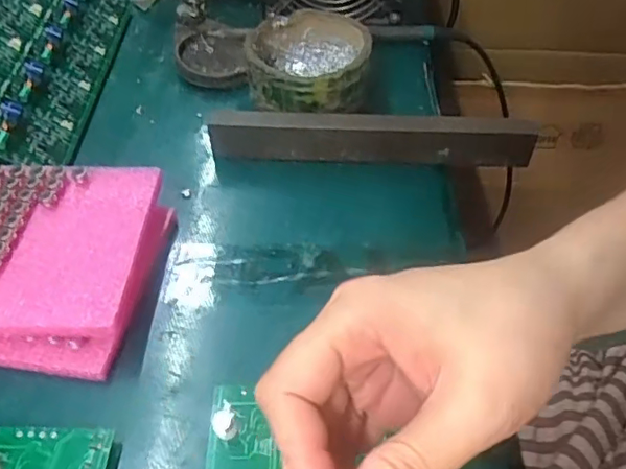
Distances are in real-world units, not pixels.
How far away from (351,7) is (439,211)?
224mm

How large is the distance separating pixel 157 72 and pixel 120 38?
60 millimetres

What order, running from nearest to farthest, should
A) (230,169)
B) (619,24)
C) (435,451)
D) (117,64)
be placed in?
(435,451) → (230,169) → (117,64) → (619,24)

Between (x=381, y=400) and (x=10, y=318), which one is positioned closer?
(x=381, y=400)

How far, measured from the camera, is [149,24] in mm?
515

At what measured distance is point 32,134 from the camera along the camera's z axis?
38.7 centimetres

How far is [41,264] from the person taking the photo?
31.1 centimetres

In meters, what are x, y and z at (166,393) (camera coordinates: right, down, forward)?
(-0.073, 0.079, 0.295)

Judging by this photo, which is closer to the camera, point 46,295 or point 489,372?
point 489,372

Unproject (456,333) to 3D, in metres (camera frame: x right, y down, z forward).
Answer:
(0.046, 0.032, 0.186)

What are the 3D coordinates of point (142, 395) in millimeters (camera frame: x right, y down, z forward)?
(-84, 80, 294)

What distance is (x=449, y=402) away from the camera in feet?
0.580

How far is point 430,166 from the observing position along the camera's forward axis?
15.59 inches

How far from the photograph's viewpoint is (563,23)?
3.552 ft

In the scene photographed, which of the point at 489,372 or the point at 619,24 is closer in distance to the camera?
the point at 489,372

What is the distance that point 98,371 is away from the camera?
0.968 feet

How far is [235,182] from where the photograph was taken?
1.289 ft

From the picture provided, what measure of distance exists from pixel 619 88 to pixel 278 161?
621mm

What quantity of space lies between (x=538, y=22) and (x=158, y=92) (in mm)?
883

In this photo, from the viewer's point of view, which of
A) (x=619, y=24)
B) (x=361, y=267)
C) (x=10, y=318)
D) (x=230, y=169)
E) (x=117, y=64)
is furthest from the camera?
(x=619, y=24)

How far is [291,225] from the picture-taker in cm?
36.4

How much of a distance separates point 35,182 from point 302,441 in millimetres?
245

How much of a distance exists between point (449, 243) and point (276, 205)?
113 millimetres
